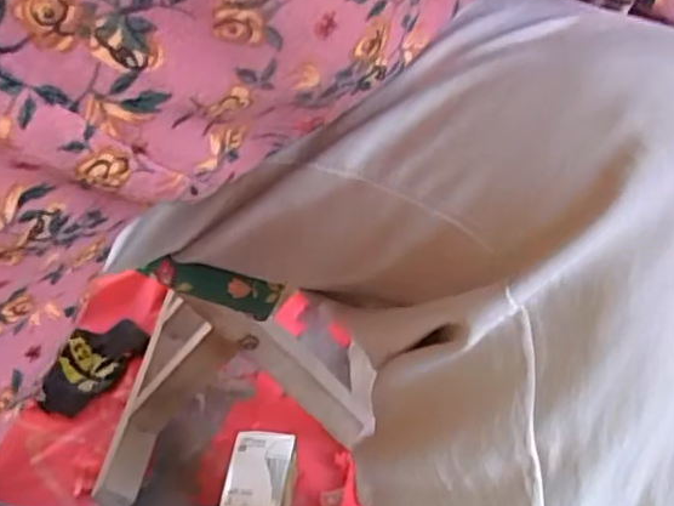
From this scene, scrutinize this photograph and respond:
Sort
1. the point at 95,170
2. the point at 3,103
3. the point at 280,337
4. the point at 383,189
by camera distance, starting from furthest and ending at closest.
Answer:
the point at 280,337
the point at 383,189
the point at 95,170
the point at 3,103

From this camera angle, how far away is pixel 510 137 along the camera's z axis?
0.187m

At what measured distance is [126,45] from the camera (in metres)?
0.153

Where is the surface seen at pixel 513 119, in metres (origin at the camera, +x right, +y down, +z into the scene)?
(0.047, -0.035, 0.187)

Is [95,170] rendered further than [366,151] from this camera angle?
No

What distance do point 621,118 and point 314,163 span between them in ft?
0.307

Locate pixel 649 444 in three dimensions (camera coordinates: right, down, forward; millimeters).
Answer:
(90, 55, 194)

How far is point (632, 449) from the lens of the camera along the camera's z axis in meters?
0.193

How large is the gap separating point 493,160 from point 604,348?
5.7 centimetres

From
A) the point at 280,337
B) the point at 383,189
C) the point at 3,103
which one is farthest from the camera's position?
the point at 280,337

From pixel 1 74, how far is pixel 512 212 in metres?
0.119

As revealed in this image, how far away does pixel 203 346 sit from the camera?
1.971ft

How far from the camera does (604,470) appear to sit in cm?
19.7

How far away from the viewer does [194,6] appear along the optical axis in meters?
0.154

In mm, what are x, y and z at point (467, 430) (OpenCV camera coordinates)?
(40, 54, 211)

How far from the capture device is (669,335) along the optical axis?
6.82 inches

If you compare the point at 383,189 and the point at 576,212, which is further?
the point at 383,189

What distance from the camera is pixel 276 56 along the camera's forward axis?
16.9cm

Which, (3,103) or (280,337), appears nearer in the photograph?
(3,103)

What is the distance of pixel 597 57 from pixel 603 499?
128mm

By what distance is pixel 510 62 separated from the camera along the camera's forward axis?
0.192 metres

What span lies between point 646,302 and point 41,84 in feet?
0.466
